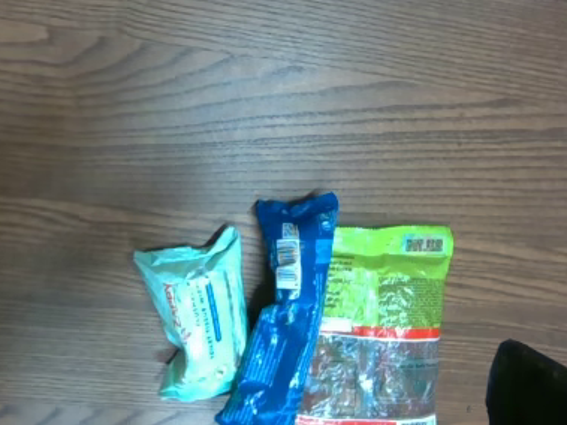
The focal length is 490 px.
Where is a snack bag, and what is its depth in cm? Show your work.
Pixel: (190, 276)
Endpoints: (186, 248), (215, 396)
Size in the image = √((215 − 186)² + (396 − 248)²) = 151 px
Actual size ≈ 11.5 cm
Depth = focal length × actual size ÷ size in the image = 490 × 11.5 ÷ 151 = 37.3 cm
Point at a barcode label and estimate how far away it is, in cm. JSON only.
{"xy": [418, 244], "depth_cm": 39.1}
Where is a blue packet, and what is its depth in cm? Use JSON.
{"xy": [298, 225], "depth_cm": 35.1}
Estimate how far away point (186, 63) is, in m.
0.356
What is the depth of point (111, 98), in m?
0.352
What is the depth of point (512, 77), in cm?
39.2
